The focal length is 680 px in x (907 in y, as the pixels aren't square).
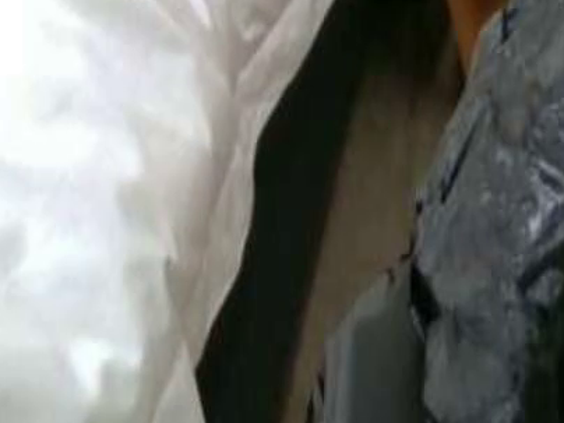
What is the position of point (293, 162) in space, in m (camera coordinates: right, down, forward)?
(0.014, -0.035, 0.668)

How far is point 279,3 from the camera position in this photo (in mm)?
546

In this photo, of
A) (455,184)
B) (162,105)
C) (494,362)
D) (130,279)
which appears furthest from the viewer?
(162,105)

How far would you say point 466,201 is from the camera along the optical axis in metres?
0.11

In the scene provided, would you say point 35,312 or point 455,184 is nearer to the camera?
point 455,184

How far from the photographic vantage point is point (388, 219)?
98.4 centimetres

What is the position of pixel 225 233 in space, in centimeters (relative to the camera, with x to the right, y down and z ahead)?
(-3.4, 1.1, 43.9)

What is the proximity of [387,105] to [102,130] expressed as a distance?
2.794 ft

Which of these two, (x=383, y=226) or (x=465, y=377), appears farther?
(x=383, y=226)

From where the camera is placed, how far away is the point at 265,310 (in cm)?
58.1

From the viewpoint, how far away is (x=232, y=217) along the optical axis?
44.9 cm

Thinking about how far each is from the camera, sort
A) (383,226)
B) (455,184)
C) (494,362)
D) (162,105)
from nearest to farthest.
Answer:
(494,362)
(455,184)
(162,105)
(383,226)

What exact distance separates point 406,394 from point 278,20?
1.505 ft

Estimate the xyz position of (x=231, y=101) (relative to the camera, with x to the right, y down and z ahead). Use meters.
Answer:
(-0.031, -0.054, 0.466)

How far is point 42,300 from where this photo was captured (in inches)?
11.43

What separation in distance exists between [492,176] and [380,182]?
94.1 centimetres

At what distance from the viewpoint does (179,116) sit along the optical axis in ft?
1.29

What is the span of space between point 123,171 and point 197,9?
0.13 metres

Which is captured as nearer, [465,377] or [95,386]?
[465,377]

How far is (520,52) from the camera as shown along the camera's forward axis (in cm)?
11.5

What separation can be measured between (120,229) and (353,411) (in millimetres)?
242

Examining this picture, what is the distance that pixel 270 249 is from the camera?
599 mm
